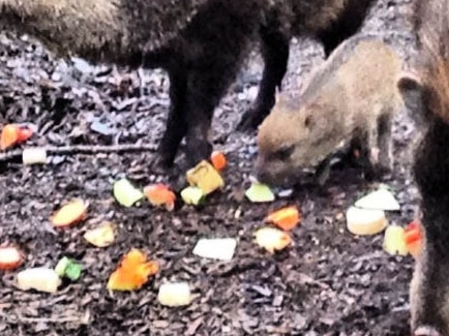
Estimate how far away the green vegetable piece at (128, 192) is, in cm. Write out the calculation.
Edge pixels: (113, 183), (137, 202)
Actual size ≈ 12.2 cm
Size in the image = √((137 − 113)² + (202 − 183)²) = 31 px
Focal length ≈ 1250 px
Depth = focal length × actual size ÷ size in the image = 1250 × 12.2 ÷ 31 = 491.9 cm
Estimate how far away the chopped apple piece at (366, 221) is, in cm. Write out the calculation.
Edge pixels: (345, 218), (387, 224)
Actual size ≈ 15.9 cm
Size in the image = √((387 − 345)² + (224 − 218)²) = 42 px
Depth = focal length × actual size ÷ size in the image = 1250 × 15.9 ÷ 42 = 473.2 cm
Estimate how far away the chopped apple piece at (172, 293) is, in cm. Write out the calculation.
Edge pixels: (157, 295), (193, 295)
Actual size ≈ 12.5 cm
Size in the image = 193 − 157 = 36 px
Depth = focal length × actual size ÷ size in the image = 1250 × 12.5 ÷ 36 = 434.0 cm
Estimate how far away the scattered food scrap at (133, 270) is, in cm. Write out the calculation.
Edge pixels: (140, 250), (112, 290)
Actual size ≈ 17.7 cm
Size in the image = √((140 − 112)² + (290 − 250)²) = 49 px
Depth = focal length × actual size ÷ size in the image = 1250 × 17.7 ÷ 49 = 451.5 cm
